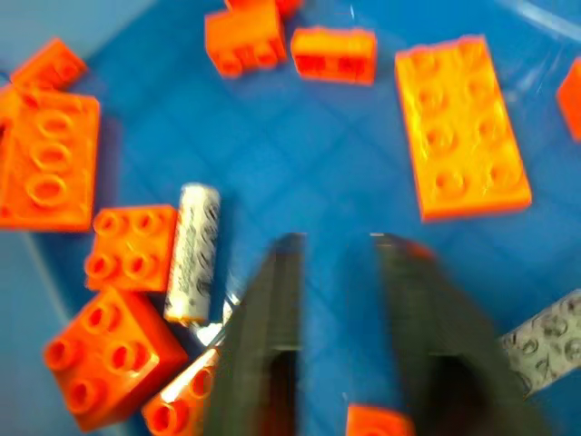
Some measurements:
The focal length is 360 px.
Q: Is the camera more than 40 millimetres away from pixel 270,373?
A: Yes
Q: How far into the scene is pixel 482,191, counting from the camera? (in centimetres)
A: 11 centimetres
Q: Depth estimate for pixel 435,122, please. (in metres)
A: 0.12 metres
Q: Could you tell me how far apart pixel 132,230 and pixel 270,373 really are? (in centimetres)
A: 9 centimetres
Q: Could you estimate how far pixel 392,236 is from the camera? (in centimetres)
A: 9 centimetres
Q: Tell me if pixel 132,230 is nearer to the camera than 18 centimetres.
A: Yes
